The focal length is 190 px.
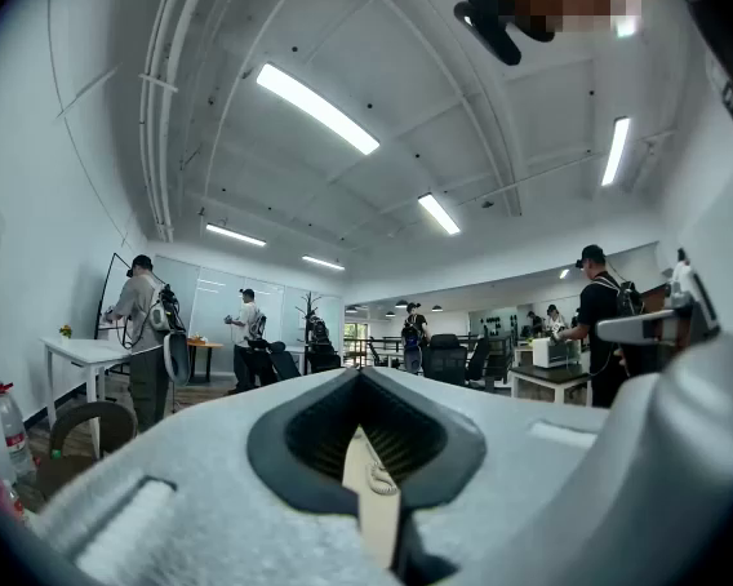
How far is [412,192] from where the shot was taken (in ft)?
10.923

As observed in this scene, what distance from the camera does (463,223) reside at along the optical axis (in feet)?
13.524

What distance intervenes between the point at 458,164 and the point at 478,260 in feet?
6.842

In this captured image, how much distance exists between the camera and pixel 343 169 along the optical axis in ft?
9.067

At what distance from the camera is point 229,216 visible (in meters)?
3.624

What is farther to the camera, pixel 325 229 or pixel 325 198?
pixel 325 229

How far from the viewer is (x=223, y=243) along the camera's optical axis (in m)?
3.946

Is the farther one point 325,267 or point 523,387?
point 325,267

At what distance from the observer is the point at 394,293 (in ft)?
17.169

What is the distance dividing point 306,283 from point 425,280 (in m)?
3.306

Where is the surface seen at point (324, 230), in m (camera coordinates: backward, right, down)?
(-4.748, -1.073, -1.597)

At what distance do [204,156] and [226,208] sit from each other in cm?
124.9

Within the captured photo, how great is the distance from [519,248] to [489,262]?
0.673 meters

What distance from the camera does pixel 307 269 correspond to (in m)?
5.620

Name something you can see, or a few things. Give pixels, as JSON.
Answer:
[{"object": "white desk", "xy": [83, 355]}]

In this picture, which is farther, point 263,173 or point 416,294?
point 416,294

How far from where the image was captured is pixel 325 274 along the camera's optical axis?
6066mm

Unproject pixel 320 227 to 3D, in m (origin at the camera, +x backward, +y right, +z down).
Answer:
(-4.635, -1.150, -1.631)
